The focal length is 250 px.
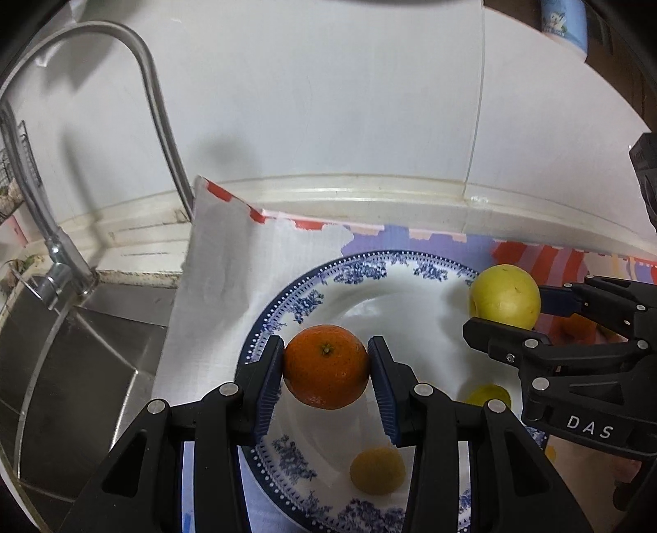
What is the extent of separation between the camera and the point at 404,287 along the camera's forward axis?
7.57 inches

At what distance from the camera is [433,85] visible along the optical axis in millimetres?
146

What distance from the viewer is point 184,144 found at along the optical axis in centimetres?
20.0

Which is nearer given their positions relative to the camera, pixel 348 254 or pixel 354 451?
pixel 354 451

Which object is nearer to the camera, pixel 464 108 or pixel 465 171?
pixel 464 108

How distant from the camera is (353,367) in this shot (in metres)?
0.100

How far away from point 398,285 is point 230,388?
0.151m

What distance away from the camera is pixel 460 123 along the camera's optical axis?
0.165 m

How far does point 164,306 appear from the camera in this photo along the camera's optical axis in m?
0.223

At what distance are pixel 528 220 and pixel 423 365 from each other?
0.207m

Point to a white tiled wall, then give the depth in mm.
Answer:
(329, 103), 171 mm

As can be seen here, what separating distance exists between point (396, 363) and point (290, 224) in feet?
0.532

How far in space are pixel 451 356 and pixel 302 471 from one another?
119mm

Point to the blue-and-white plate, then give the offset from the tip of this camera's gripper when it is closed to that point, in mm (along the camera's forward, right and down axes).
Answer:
(361, 267), offset (74, 30, -45)

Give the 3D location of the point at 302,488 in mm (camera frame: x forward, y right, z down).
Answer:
(97, -12, 108)

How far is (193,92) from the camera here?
0.160m

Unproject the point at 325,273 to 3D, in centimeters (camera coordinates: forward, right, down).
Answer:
(20.0, 0.0, -0.4)

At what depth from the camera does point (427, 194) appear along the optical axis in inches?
8.59

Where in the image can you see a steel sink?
(62,353)

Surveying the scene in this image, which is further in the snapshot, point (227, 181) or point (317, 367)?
point (227, 181)
